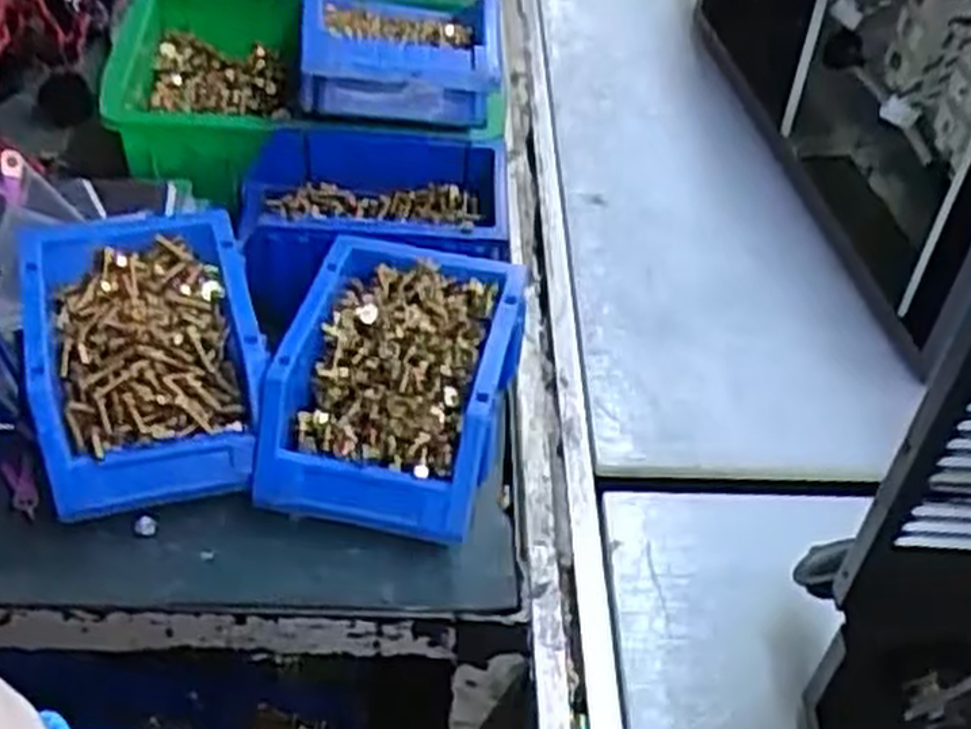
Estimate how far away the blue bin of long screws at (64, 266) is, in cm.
55.2
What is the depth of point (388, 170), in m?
0.610
